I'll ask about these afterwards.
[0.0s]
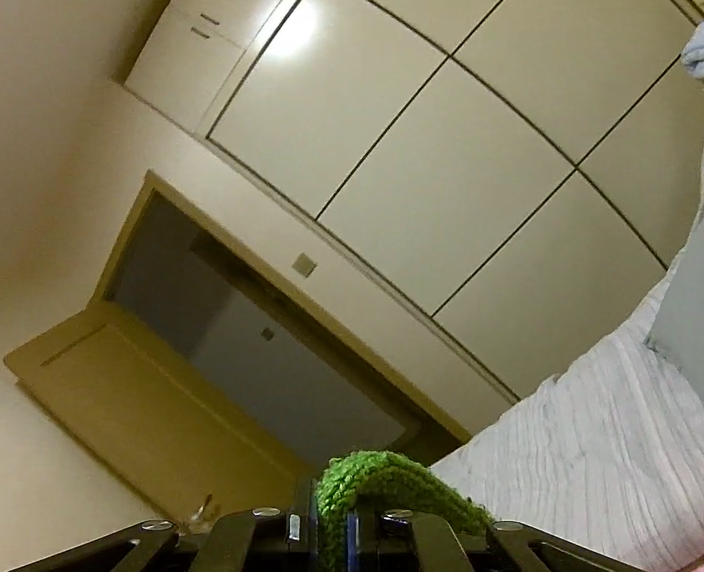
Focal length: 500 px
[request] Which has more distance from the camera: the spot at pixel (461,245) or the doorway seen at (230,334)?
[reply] the doorway seen at (230,334)
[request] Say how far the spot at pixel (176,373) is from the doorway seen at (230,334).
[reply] about 0.3 m
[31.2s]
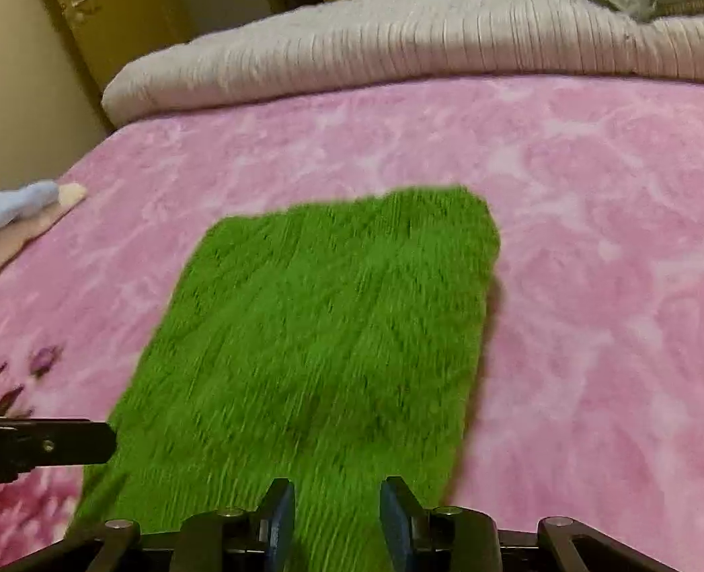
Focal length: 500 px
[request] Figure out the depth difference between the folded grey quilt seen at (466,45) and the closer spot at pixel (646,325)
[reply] about 0.4 m
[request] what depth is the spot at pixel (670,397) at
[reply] about 0.2 m
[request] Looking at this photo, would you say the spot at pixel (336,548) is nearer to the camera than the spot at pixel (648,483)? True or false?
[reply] true
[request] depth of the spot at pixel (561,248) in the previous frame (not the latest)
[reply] about 1.6 m
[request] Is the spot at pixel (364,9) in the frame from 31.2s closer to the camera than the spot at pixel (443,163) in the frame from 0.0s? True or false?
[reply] true
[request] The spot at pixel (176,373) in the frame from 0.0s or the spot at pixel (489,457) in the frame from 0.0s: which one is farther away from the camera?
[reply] the spot at pixel (176,373) in the frame from 0.0s
